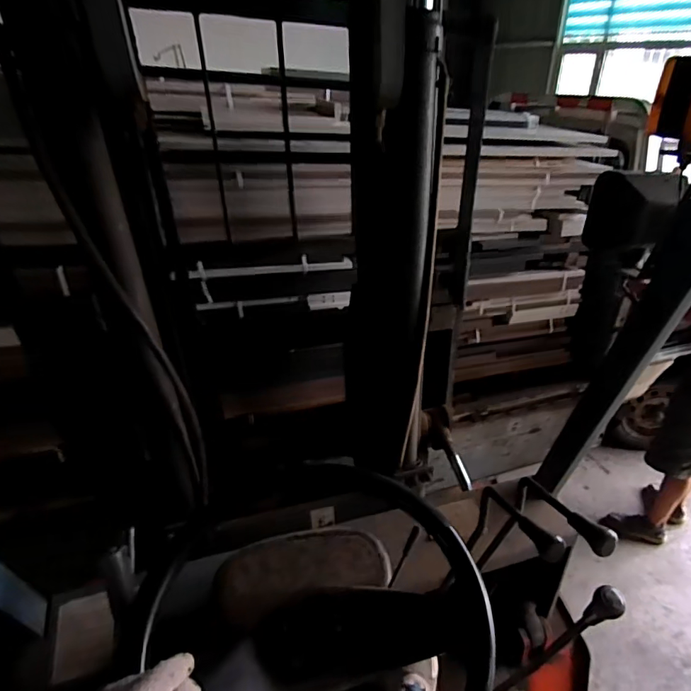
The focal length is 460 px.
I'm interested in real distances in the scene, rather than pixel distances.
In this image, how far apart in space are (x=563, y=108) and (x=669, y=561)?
2.134 meters

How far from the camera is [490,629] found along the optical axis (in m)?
0.429

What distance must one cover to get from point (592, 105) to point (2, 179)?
2.071 meters

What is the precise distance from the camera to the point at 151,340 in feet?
3.221

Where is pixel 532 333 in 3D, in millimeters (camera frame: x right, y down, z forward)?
(812, -45, 1896)

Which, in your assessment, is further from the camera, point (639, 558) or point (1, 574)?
point (639, 558)

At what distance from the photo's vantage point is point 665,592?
5.700 ft

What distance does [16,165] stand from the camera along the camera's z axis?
123.1 cm

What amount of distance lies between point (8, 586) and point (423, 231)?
37.33 inches

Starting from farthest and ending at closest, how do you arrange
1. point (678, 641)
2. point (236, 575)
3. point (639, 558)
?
point (639, 558) > point (678, 641) > point (236, 575)

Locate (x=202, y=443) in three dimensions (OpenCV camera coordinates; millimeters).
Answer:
(-321, 240, 1126)

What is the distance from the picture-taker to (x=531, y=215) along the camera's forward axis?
166.1 centimetres

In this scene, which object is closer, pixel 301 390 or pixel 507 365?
pixel 301 390

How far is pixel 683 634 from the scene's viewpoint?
1.551 metres

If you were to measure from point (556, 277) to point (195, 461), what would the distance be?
1480mm

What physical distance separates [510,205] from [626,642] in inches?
67.18

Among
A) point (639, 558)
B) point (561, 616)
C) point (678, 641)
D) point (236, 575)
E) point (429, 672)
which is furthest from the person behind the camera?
point (639, 558)

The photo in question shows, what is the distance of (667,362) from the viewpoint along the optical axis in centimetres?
223.3

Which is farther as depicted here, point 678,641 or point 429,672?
point 678,641

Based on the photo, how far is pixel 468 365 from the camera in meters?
1.962

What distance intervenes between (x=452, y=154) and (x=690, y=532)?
2.112 metres

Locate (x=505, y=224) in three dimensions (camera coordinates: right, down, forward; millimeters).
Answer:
(574, -414, 1617)

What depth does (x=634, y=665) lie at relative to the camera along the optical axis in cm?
146.1
